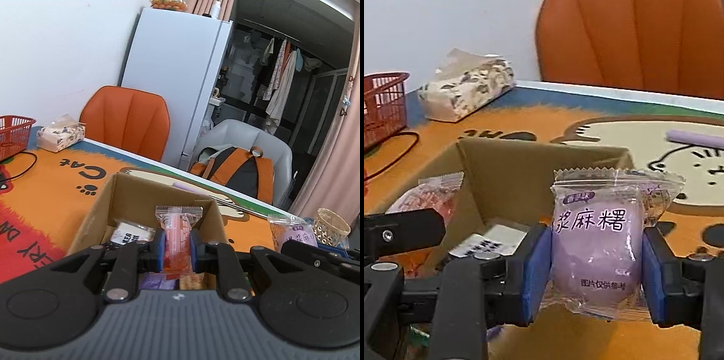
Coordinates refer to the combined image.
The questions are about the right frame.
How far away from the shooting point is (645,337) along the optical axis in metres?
0.299

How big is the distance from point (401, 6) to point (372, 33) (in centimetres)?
8.5

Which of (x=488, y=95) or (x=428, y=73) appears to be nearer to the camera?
(x=488, y=95)

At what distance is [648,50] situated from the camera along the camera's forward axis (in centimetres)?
111.3

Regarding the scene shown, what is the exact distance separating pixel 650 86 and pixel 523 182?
860 mm

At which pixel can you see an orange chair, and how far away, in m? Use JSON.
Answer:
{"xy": [635, 22], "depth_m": 1.107}

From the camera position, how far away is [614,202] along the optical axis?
5.46 inches

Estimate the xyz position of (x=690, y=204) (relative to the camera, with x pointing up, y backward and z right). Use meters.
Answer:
(-0.024, -0.411, 0.131)

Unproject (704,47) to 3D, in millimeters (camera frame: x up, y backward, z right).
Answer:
(301, -1009, 365)

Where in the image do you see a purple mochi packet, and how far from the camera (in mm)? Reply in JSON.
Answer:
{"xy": [603, 243], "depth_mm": 131}

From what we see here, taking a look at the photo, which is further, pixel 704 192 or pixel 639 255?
pixel 704 192

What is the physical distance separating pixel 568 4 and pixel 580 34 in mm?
83

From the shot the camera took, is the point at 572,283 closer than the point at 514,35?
Yes

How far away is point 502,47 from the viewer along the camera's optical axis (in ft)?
3.561

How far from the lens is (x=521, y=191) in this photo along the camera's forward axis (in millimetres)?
378

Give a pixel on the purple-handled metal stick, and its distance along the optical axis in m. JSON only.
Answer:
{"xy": [705, 141], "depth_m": 0.486}

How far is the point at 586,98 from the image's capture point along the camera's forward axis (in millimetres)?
678

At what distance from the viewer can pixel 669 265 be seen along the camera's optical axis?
0.104 m

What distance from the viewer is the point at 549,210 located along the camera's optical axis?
14.69 inches

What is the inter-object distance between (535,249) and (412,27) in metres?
0.902
